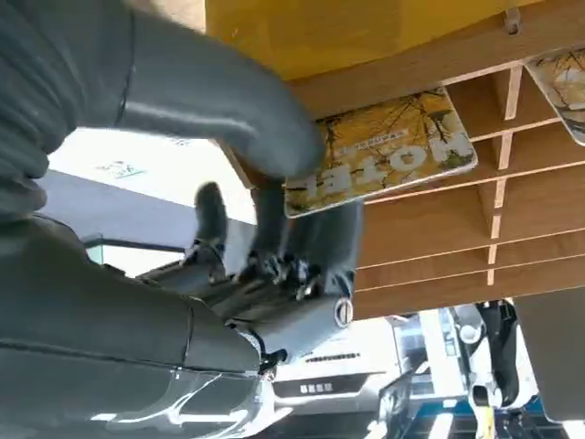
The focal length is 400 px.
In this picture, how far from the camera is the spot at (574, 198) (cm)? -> 19 cm
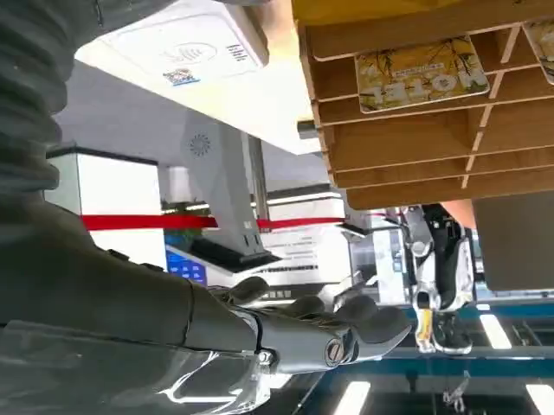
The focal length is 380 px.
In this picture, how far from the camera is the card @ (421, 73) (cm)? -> 16 cm
